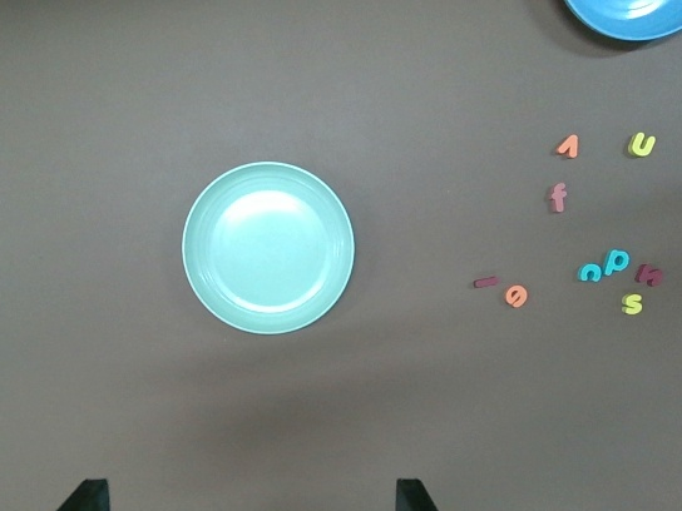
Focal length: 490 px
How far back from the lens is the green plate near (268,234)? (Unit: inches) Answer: 23 in
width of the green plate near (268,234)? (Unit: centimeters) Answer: 20 cm
